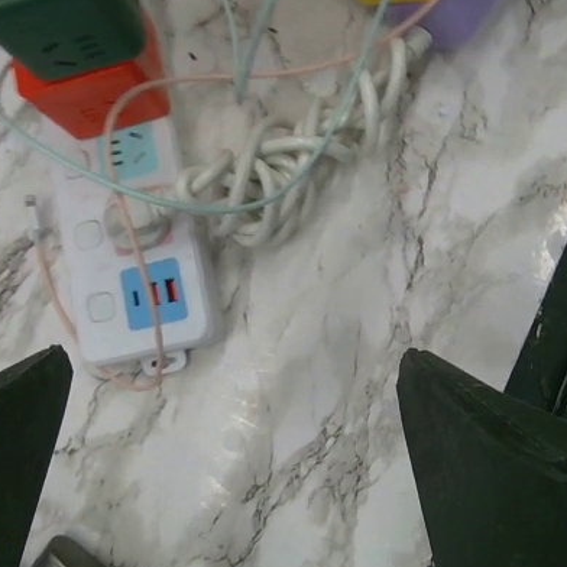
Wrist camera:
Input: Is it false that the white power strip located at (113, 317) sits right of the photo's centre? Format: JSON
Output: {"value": "yes"}
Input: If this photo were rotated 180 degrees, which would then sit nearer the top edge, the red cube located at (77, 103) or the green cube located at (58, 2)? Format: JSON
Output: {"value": "the red cube"}
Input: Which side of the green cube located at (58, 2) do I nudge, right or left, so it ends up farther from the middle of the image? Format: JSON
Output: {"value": "right"}
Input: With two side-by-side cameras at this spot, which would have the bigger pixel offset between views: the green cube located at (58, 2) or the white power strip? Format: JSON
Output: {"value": "the green cube"}
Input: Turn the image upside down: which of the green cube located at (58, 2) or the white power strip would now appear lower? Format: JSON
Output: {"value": "the green cube"}
